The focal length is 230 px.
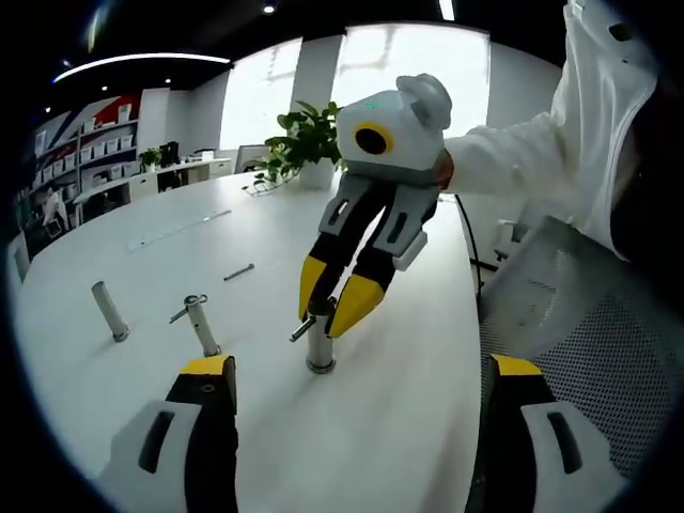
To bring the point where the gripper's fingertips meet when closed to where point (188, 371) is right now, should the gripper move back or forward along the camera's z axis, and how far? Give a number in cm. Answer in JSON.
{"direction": "back", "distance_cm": 4.7}

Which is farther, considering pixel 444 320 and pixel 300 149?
pixel 300 149

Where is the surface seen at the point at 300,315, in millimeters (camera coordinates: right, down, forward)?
(-41, 40, 160)

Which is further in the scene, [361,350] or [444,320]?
[444,320]

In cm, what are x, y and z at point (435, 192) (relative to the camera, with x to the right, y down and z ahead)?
(6.0, -5.2, 16.1)

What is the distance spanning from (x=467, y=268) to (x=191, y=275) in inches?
18.17

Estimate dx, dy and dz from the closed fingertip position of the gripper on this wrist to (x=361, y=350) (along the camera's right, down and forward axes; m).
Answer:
(0.001, 0.026, 0.087)

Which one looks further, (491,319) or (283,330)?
(491,319)

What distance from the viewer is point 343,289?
0.153 m

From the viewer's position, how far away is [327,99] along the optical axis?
2200 mm

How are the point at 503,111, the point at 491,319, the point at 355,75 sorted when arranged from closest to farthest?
the point at 491,319
the point at 503,111
the point at 355,75

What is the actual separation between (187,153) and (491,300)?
5.670 m

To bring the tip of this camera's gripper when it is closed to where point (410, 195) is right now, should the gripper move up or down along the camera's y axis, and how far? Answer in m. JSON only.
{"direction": "up", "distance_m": 0.109}

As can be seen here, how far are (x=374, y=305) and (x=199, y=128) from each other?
5233 mm

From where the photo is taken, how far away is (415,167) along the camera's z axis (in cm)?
14.4

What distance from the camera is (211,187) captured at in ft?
2.559

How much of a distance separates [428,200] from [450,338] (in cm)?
15.6

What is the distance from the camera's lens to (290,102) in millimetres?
2327

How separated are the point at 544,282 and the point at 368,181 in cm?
23.7

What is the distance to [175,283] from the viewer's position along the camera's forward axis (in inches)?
9.15

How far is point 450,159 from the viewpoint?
0.607 ft

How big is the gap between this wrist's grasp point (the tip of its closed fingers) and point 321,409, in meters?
0.066

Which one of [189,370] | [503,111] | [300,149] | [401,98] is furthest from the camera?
[503,111]

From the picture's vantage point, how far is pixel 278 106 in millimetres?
2547

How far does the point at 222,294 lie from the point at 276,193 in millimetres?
562

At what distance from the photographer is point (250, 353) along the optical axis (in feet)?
0.576

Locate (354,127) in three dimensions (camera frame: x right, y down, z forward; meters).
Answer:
(-0.002, -0.090, 0.133)
